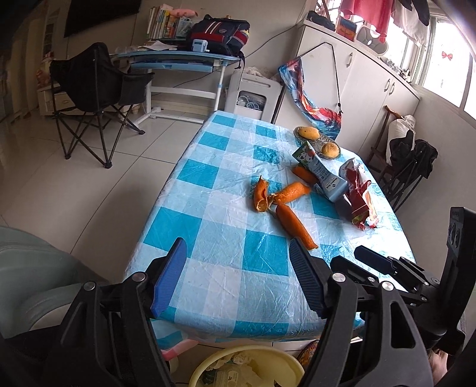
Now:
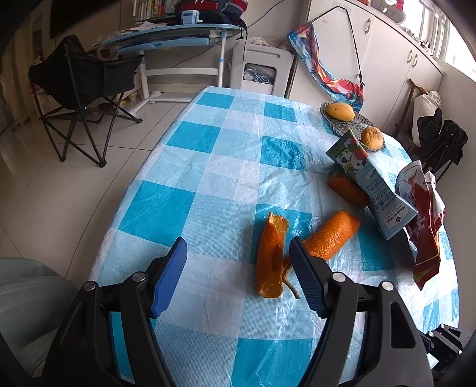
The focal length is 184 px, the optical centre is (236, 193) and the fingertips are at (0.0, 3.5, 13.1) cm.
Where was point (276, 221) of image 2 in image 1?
[263, 181]
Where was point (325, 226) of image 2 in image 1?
[287, 186]
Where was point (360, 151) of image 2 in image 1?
[311, 152]
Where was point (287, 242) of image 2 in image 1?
[268, 192]
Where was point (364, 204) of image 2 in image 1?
[315, 182]
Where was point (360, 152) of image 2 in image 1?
[311, 152]
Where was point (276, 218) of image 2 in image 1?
[262, 181]
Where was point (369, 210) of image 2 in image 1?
[318, 185]
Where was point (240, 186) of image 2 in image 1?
[242, 167]
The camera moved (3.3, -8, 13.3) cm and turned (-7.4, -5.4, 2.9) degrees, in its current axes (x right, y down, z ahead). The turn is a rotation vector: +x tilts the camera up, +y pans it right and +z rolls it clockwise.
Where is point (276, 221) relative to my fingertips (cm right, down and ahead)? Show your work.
Match in image 1: (263, 181)
Lens distortion: small
With the camera's turn undone = (263, 181) rotated by (7.4, 5.4, -2.9) degrees = (280, 154)
Parallax in y = 154 - 221 = -67 px
Pixels from centre = 154 - 193 = -39 px
Depth = (focal length × move down - pixels from centre × move ahead) / parallax = (184 × (-8) - (-39) × 13.3) / (-67) = (-1472 - (-518.7)) / (-67) = -953.3 / (-67) = 14.2 cm
Right of the camera = (x - centre x) × depth / focal length = (276 - 236) × 14.2 / 184 = 3.1 cm
Down from the camera = (y - centre y) × depth / focal length = (221 - 193) × 14.2 / 184 = 2.2 cm
Offset = (right, down, depth) - fingertips = (3.1, 2.2, 14.2) - (0.0, 3.5, 13.1) = (3.1, -1.3, 1.1) cm
If I closed now, would that point be between the fingertips? maybe
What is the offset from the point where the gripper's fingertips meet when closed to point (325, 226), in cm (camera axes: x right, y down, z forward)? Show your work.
Match in image 1: (287, 186)
Lens distortion: small
With the camera's turn undone = (287, 186) rotated by (7.4, 5.4, -2.9) degrees = (306, 158)
Parallax in y = 158 - 226 = -68 px
Pixels from centre = 158 - 193 = -35 px
Depth = (focal length × move down - pixels from centre × move ahead) / parallax = (184 × (-8) - (-35) × 13.3) / (-68) = (-1472 - (-465.5)) / (-68) = -1006.5 / (-68) = 14.8 cm
Right of the camera ≈ 7.9 cm
Down from the camera ≈ 2.9 cm
Offset = (right, down, depth) - fingertips = (7.9, 2.9, 14.8) - (0.0, 3.5, 13.1) = (7.9, -0.6, 1.7) cm
If I closed now, would that point be between the fingertips? no
